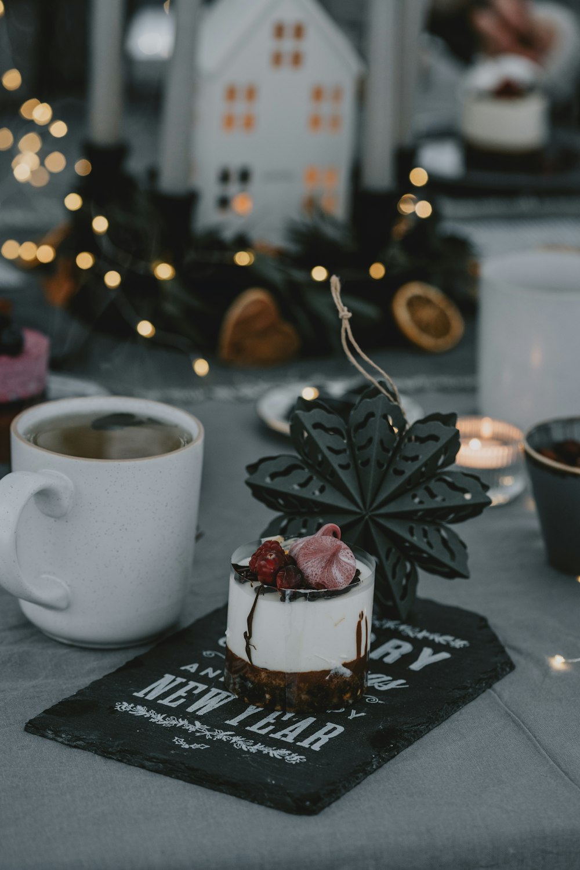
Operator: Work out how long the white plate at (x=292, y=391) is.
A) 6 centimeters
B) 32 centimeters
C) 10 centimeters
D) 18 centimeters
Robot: C) 10 centimeters
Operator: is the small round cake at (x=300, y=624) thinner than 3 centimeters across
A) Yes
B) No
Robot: B) No
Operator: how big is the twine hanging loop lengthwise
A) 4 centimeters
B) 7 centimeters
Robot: B) 7 centimeters
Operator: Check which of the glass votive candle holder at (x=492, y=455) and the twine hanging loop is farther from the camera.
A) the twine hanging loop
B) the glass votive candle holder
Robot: B) the glass votive candle holder
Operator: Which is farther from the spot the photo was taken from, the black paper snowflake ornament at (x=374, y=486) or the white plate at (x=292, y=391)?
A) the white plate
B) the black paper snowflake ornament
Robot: A) the white plate
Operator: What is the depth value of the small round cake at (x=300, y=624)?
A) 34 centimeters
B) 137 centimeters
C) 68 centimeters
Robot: C) 68 centimeters
